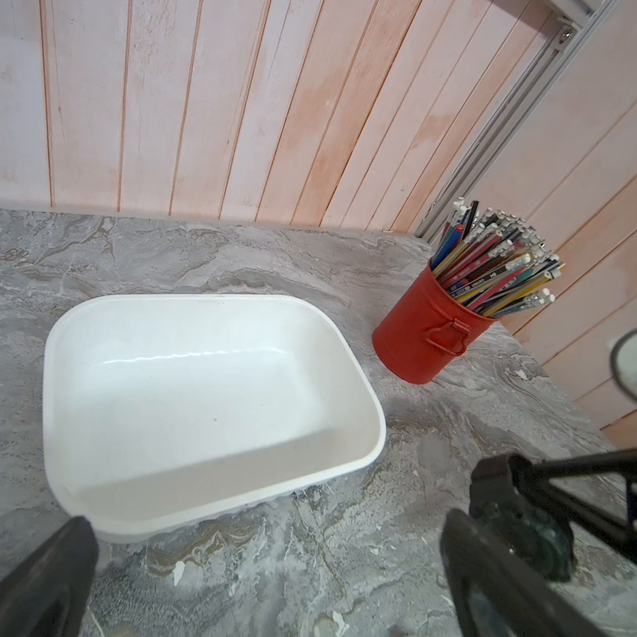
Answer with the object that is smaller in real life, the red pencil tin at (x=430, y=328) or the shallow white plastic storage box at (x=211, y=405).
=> red pencil tin
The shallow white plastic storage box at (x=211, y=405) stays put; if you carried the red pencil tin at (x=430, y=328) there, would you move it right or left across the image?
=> left
